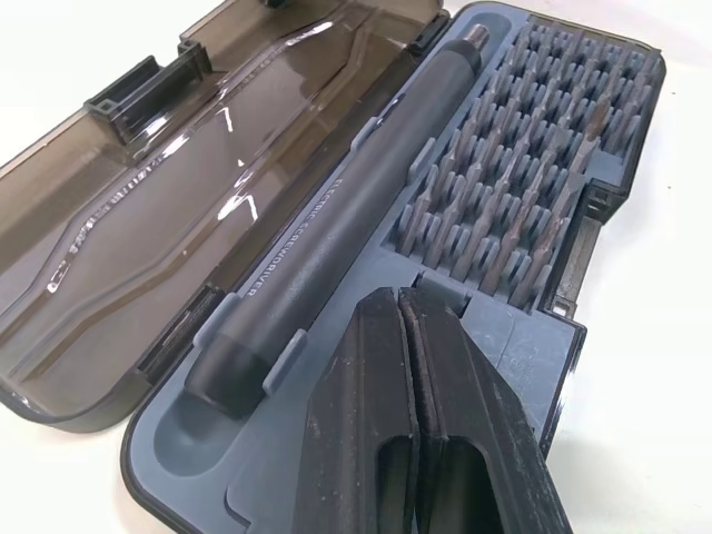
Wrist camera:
Operator: Estimate the real-world distance between the point at (21, 152) and the dark driver handle at (333, 224).
Robot: 11.8 cm
Operator: How far off is the point at (116, 496) from the point at (527, 238)?
Robot: Estimated: 13.1 cm.
Operator: Camera distance of the point at (85, 438)?
Robot: The camera is 10.6 cm from the point at (85, 438).
